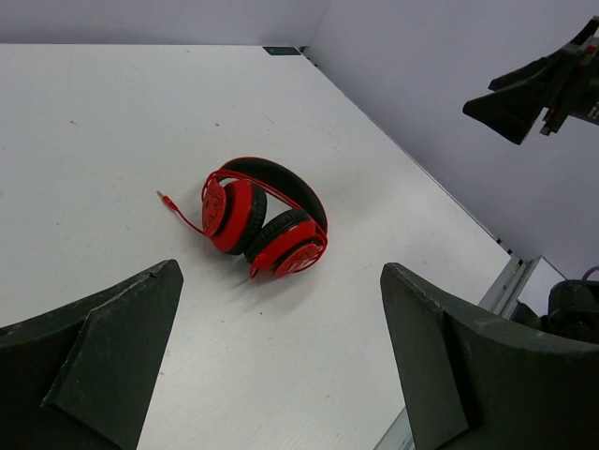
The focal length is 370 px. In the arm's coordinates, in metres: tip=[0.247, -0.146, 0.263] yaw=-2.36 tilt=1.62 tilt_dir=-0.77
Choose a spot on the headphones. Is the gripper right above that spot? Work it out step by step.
Headphones: pixel (285, 246)
Where the gripper would land: (169, 424)
Error right in the picture ≈ 0.072 m
Error up in the picture ≈ 0.166 m
Picture right, in the arm's axes = (cos(yaw), sin(yaw)) = (cos(-2.36), sin(-2.36)) = (-0.710, -0.704)
Picture up, in the arm's axes = (-sin(yaw), cos(yaw)) = (0.704, -0.710)
Move = error right * picture right + error up * picture up = 0.072 * (-0.710, -0.704) + 0.166 * (0.704, -0.710) = (0.066, -0.169) m
Target = tip + move = (0.247, -0.146) + (0.066, -0.169) = (0.313, -0.315) m
Distance to move = sqrt(0.066^2 + (-0.169)^2) = 0.181 m
Lined up (within 0.02 m)? 0.181 >= 0.02, so no
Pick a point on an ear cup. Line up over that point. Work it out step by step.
Ear cup: pixel (292, 217)
Where the gripper would land: (169, 424)
Error right in the picture ≈ 0.074 m
Error up in the picture ≈ 0.195 m
Picture right, in the arm's axes = (cos(yaw), sin(yaw)) = (cos(-2.36), sin(-2.36)) = (-0.710, -0.704)
Picture up, in the arm's axes = (-sin(yaw), cos(yaw)) = (0.704, -0.710)
Move = error right * picture right + error up * picture up = 0.074 * (-0.710, -0.704) + 0.195 * (0.704, -0.710) = (0.085, -0.191) m
Target = tip + move = (0.247, -0.146) + (0.085, -0.191) = (0.332, -0.337) m
Distance to move = sqrt(0.085^2 + (-0.191)^2) = 0.209 m
Already lined up (within 0.02 m)? 0.209 >= 0.02, so no
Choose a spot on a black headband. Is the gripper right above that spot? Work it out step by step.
Black headband: pixel (269, 172)
Where the gripper would land: (169, 424)
Error right in the picture ≈ 0.059 m
Error up in the picture ≈ 0.326 m
Picture right, in the arm's axes = (cos(yaw), sin(yaw)) = (cos(-2.36), sin(-2.36)) = (-0.710, -0.704)
Picture up, in the arm's axes = (-sin(yaw), cos(yaw)) = (0.704, -0.710)
Move = error right * picture right + error up * picture up = 0.059 * (-0.710, -0.704) + 0.326 * (0.704, -0.710) = (0.188, -0.273) m
Target = tip + move = (0.247, -0.146) + (0.188, -0.273) = (0.435, -0.419) m
Distance to move = sqrt(0.188^2 + (-0.273)^2) = 0.331 m
Lined up (within 0.02 m)? 0.331 >= 0.02, so no
